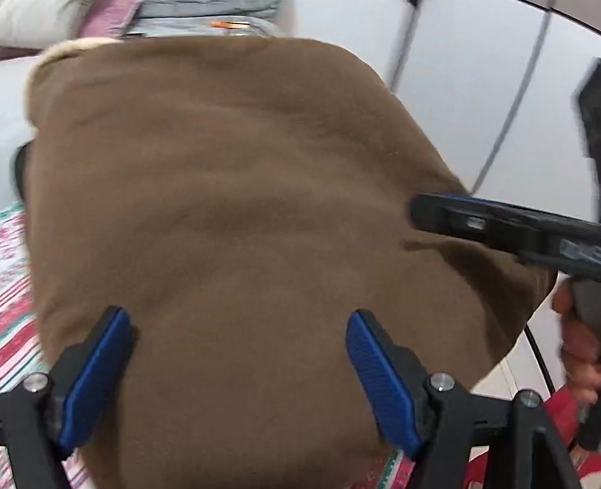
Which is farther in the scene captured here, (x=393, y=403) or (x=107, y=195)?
(x=107, y=195)

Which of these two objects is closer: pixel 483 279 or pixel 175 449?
pixel 175 449

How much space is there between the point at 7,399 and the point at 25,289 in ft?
0.786

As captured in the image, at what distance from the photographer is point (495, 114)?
102.9 cm

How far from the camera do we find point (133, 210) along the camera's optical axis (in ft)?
0.399

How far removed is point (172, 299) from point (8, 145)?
55.4cm

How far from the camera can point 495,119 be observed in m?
1.032

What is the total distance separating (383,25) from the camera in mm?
1392

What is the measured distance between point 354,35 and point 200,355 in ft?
5.512

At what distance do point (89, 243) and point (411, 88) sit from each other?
165.1cm

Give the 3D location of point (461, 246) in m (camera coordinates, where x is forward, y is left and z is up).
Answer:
(0.157, -0.081, -0.002)

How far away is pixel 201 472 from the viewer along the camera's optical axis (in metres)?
0.083

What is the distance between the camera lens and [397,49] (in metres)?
1.487

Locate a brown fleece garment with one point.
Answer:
(229, 187)

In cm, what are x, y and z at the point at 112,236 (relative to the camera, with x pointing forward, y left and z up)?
(11.7, 7.2, 0.3)

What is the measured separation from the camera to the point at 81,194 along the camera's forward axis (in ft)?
0.412

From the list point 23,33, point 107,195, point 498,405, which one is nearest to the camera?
point 498,405

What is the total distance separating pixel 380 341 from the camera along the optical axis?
0.321 ft
